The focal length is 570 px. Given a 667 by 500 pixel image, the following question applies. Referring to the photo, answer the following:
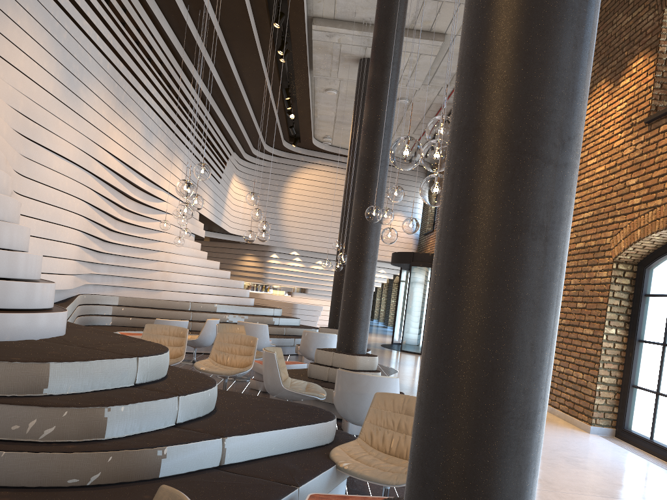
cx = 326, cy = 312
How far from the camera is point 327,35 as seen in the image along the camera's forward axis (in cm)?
1036

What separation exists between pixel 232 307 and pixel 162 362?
8380mm

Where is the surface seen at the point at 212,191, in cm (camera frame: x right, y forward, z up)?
(-287, 1433, 301)

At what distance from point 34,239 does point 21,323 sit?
2.71 m

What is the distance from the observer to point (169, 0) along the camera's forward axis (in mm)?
8462

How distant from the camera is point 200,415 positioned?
11.4 feet

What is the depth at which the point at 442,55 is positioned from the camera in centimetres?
1093

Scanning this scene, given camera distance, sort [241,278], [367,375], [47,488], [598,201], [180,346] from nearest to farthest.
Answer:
[47,488]
[367,375]
[180,346]
[598,201]
[241,278]

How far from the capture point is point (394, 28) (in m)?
6.77

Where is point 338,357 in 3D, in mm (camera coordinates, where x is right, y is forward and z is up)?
(136, 6771, -531)

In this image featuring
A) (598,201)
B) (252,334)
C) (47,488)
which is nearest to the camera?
(47,488)

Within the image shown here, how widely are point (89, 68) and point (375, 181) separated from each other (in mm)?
3527

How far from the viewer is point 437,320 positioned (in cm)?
164

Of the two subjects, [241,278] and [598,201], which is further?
[241,278]

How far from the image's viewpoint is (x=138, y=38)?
26.9 ft

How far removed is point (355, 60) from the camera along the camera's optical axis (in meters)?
11.3

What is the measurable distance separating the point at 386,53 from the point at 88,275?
5783mm

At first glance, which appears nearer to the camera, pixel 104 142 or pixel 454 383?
pixel 454 383

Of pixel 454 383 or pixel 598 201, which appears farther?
pixel 598 201

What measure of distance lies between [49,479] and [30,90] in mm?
4244

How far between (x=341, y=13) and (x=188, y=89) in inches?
134

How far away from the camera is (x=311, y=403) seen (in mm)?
6622

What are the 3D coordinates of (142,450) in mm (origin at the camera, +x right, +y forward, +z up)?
(-901, 2804, -674)
